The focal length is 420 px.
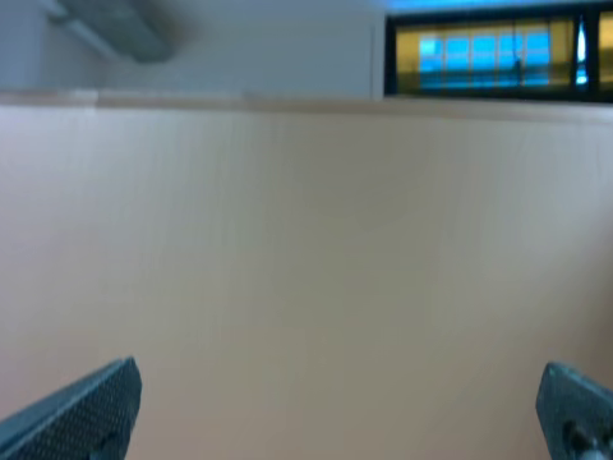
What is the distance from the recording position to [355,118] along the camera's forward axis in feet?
2.31

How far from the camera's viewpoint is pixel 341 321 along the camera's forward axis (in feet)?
2.18

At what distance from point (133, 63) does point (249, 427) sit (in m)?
2.68

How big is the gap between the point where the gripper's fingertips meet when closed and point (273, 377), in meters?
0.62

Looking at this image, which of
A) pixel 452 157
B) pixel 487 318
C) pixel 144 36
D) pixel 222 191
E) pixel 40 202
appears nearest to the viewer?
pixel 487 318

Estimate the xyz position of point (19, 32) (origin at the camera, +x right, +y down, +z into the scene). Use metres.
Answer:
(-1.815, -1.256, 2.764)

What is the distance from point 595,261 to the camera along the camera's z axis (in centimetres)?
60.4

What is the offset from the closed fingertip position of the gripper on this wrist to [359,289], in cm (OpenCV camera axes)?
(7.9, 6.1, 57.2)

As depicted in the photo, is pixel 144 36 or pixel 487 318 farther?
pixel 144 36

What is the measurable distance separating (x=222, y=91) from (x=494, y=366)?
7.967ft

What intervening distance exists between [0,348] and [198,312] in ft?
1.20

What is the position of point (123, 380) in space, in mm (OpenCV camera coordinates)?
(-38, 32, 91)

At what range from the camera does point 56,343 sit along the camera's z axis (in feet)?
2.45

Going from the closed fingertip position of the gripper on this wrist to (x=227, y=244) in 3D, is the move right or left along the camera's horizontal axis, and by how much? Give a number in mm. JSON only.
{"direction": "left", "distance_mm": 138}

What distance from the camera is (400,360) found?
0.64 metres

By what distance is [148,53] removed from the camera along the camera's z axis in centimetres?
269.4

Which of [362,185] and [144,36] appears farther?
[144,36]

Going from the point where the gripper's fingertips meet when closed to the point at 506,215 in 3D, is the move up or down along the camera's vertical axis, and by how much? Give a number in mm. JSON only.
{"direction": "up", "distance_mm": 58}

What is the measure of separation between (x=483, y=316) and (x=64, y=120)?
0.81m

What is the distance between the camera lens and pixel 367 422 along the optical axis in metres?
0.64

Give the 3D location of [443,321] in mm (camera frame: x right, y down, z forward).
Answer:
(217, 144, 636)

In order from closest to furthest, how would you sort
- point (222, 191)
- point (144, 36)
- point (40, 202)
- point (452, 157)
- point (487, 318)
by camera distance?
point (487, 318) < point (452, 157) < point (222, 191) < point (40, 202) < point (144, 36)

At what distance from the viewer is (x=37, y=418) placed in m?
0.07

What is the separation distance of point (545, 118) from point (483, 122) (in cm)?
10.1

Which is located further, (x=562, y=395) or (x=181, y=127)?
(x=181, y=127)

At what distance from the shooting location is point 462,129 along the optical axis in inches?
26.36

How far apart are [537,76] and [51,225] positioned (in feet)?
8.14
